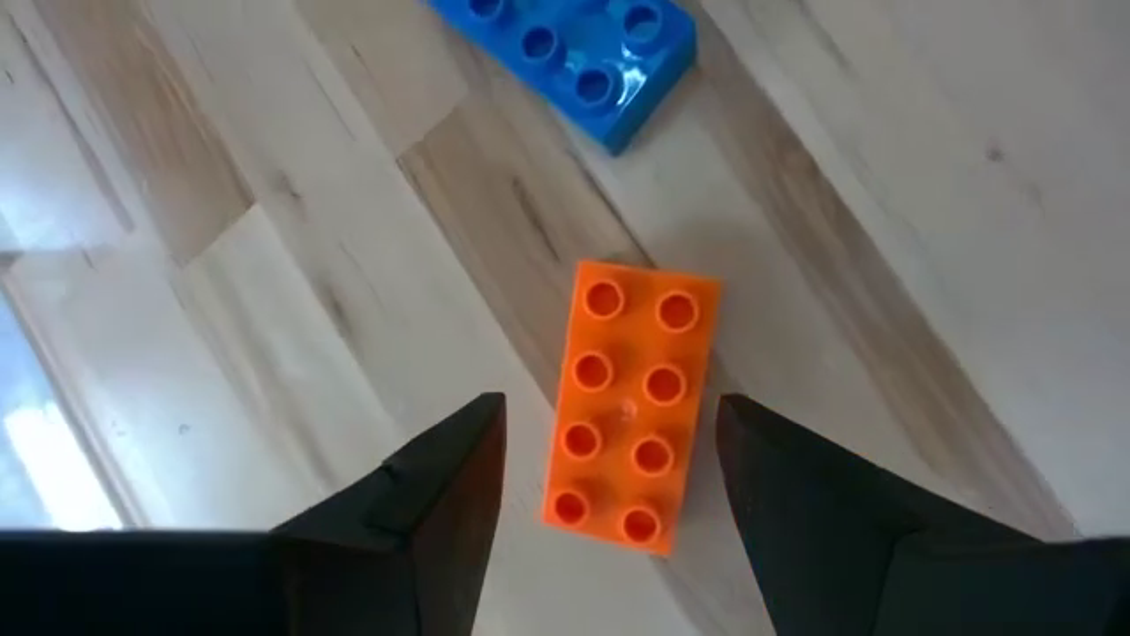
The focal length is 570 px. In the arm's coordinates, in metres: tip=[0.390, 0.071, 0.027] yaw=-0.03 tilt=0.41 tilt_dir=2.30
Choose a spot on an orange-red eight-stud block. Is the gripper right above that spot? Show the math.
Orange-red eight-stud block: at (631, 410)
Going straight down, the gripper lands at: (636, 408)
Error right in the picture ≈ -0.001 m
Error up in the picture ≈ -0.001 m
Picture right, in the arm's axes = (cos(yaw), sin(yaw)) = (cos(-0.03), sin(-0.03)) = (1.000, -0.030)
Picture up, in the arm's axes = (-sin(yaw), cos(yaw)) = (0.030, 1.000)
Move = error right * picture right + error up * picture up = -0.001 * (1.000, -0.030) + (-0.001) * (0.030, 1.000) = (-0.001, -0.001) m
New position = tip + move = (0.390, 0.071) + (-0.001, -0.001) = (0.389, 0.070) m
Distance to move = sqrt((-0.001)^2 + (-0.001)^2) = 0.001 m
Lined up (within 0.02 m)? 0.001 < 0.02, so yes
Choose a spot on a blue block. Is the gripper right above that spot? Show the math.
Blue block: at (569, 41)
Going straight down, the gripper lands at: (636, 408)
Error right in the picture ≈ -0.015 m
Error up in the picture ≈ 0.080 m
Picture right, in the arm's axes = (cos(yaw), sin(yaw)) = (cos(-0.03), sin(-0.03)) = (1.000, -0.030)
Picture up, in the arm's axes = (-sin(yaw), cos(yaw)) = (0.030, 1.000)
Move = error right * picture right + error up * picture up = -0.015 * (1.000, -0.030) + 0.080 * (0.030, 1.000) = (-0.013, 0.080) m
New position = tip + move = (0.390, 0.071) + (-0.013, 0.080) = (0.377, 0.151) m
Distance to move = sqrt((-0.013)^2 + 0.080^2) = 0.081 m
Lined up (within 0.02 m)? 0.081 >= 0.02, so no
